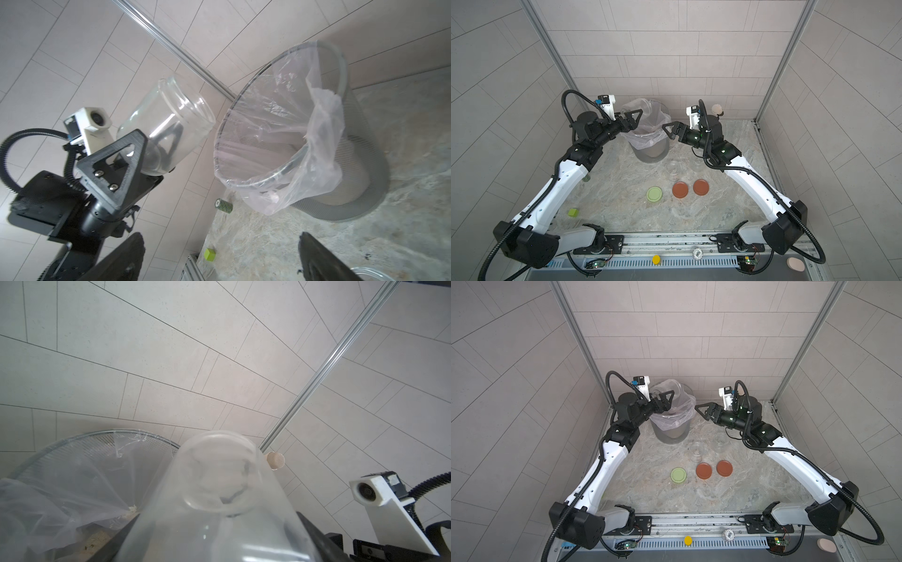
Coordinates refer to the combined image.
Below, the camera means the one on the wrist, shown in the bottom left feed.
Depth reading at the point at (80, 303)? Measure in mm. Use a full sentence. The distance from the camera to the point at (80, 303) is 292 millimetres.
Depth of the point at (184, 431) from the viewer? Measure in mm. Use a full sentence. The camera sees the point at (184, 431) at a depth of 589 millimetres.
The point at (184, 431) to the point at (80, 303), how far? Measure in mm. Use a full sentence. The straight-line distance between the point at (184, 431) and the point at (80, 303) is 397 millimetres.
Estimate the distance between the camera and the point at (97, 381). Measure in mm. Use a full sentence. The camera's distance to the point at (97, 381) comes out to 380 millimetres.
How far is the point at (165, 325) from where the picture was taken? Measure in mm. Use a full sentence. From where the picture was taken, the point at (165, 325) is about 361 millimetres away.
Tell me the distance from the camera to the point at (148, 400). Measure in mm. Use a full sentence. The photo places the point at (148, 400) at a depth of 456 millimetres.
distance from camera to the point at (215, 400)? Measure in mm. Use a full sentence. The camera's distance to the point at (215, 400) comes out to 566 millimetres.
